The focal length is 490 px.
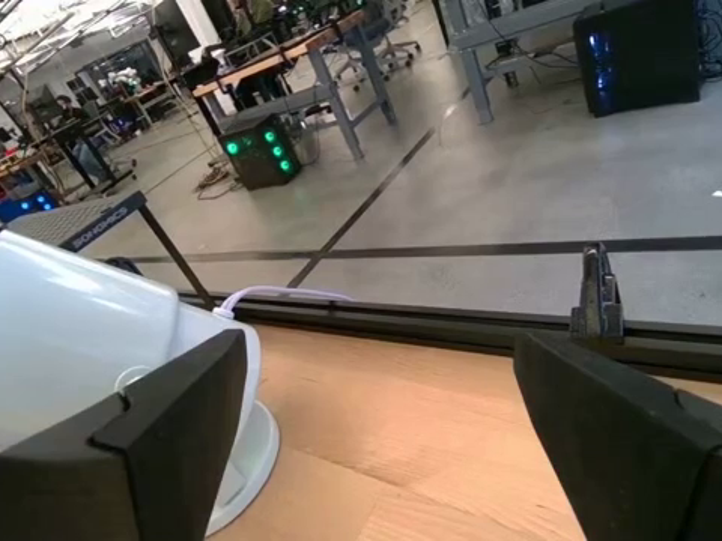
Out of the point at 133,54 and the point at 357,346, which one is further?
the point at 133,54

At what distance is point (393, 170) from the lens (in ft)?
9.331

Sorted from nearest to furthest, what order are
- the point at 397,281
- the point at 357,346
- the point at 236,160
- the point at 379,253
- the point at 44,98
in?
the point at 357,346 → the point at 397,281 → the point at 379,253 → the point at 236,160 → the point at 44,98

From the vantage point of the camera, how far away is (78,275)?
0.236 metres

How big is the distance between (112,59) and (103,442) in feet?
16.503

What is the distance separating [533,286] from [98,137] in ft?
14.076

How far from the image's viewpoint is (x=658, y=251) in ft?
5.063

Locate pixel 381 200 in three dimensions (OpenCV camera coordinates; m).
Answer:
(0.103, -0.367, 2.566)

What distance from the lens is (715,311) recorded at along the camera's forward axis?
128.5 cm

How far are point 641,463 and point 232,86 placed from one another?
3.689 m

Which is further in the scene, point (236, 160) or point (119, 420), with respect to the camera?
point (236, 160)

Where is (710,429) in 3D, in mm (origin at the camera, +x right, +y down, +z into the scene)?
(45, 21, 65)

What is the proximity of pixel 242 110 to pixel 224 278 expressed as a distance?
157.1cm

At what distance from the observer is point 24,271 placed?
218mm

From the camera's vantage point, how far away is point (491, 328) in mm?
309

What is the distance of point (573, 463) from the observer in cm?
8.8

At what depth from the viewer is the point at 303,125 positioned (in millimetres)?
3607

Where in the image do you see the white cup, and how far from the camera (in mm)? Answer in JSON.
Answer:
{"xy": [59, 346], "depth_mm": 214}
